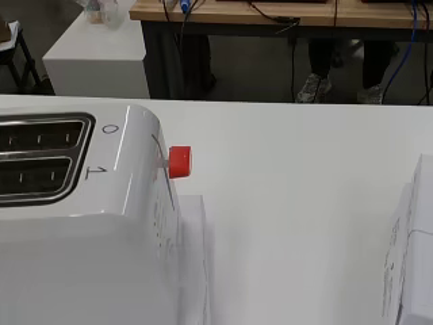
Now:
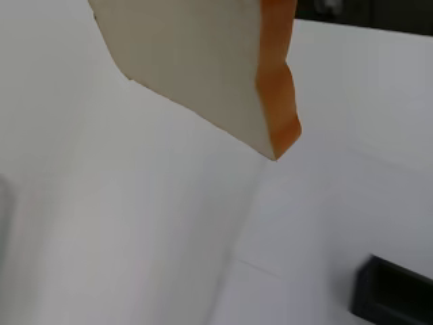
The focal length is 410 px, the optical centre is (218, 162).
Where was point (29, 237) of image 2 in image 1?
[236, 262]
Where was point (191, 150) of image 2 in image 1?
[341, 197]
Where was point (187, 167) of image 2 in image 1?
[342, 208]
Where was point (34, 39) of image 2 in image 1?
[204, 133]
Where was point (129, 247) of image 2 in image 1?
[314, 266]
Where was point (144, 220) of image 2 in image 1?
[320, 246]
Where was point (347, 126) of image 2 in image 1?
out of view
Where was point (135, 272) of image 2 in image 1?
[326, 284]
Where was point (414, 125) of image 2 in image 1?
out of view
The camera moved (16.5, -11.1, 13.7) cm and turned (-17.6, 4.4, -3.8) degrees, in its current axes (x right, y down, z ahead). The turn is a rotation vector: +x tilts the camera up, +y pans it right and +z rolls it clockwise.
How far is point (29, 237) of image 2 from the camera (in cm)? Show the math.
Match in image 1: (236, 262)
Lens distortion: small
Without the rotation = (236, 262) rotated by (17.6, -4.4, 3.8) degrees = (202, 134)
Disparity in x = 202 - 29 = 173 px
Pixels from centre = 202 - 218 = -16 px
Depth = (focal length * move right - pixels from centre * move ahead) / disparity = (410 * 16.5 - (-16) * 13.7) / 173 = (6765 - (-219.2)) / 173 = 6984.2 / 173 = 40.4 cm
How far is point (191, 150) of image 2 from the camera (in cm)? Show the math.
Match in image 1: (341, 197)
Lens distortion: small
Without the rotation = (341, 197) rotated by (17.6, -4.4, 3.8) degrees = (311, 77)
Disparity in x = 311 - 191 = 120 px
Pixels from centre = 311 - 218 = 93 px
Depth = (focal length * move right - pixels from centre * move ahead) / disparity = (410 * 16.5 - 93 * 13.7) / 120 = (6765 - 1274.1) / 120 = 5490.9 / 120 = 45.8 cm
